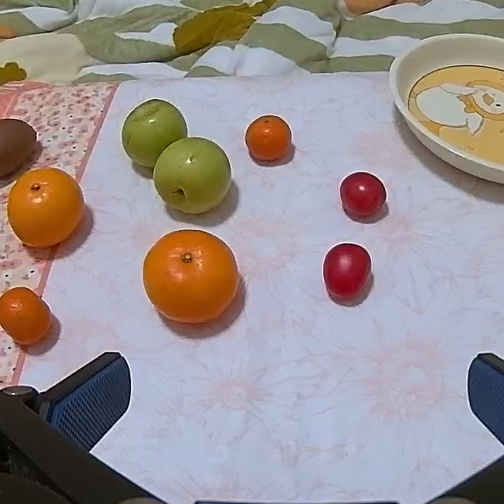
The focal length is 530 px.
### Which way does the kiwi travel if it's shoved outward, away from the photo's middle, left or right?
left

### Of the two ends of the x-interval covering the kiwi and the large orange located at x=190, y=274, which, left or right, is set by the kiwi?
left

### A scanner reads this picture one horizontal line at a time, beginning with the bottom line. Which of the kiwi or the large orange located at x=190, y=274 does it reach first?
the large orange

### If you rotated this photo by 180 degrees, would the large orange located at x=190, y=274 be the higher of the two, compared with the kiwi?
yes

